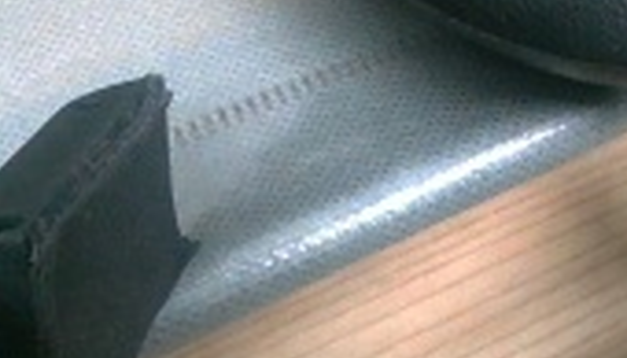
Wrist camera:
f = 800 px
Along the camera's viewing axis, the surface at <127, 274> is 3.1 inches out.
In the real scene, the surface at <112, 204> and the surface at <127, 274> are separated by 0.3 inches, point to point.
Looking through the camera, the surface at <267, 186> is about 4.4 inches away.
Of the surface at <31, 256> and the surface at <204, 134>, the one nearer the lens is the surface at <31, 256>.
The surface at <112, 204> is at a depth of 3.0 inches.
